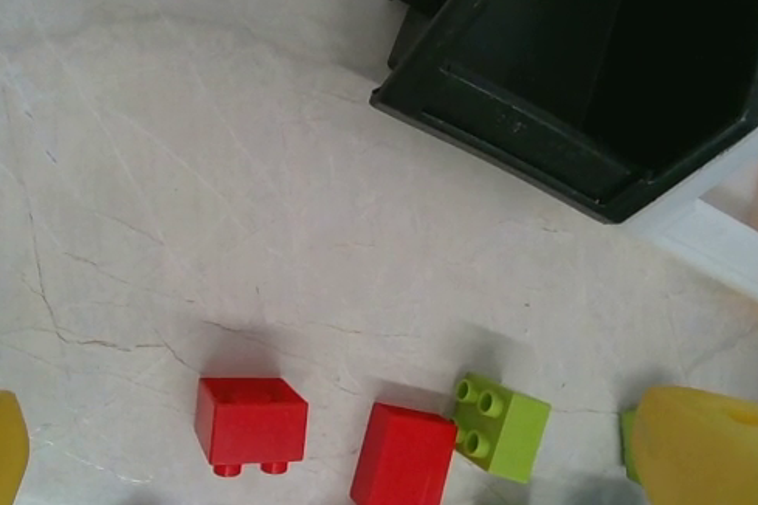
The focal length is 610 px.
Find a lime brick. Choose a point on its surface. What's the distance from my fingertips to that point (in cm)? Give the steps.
Where the fingertips would meet: pixel (328, 421), depth ≈ 9.3 cm
Lime brick: pixel (503, 425), depth ≈ 22.7 cm
Ahead = object depth - fingertip depth = 22.7 - 9.3 = 13.4 cm
Right of the fingertips ≈ 6.7 cm
Down from the fingertips ≈ 5.3 cm
Total distance = √(ahead² + right² + down²) = √(13.4² + 6.7² + 5.3²) = 15.9 cm
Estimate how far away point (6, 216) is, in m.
0.198
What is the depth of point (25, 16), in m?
0.201
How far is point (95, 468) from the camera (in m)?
0.206
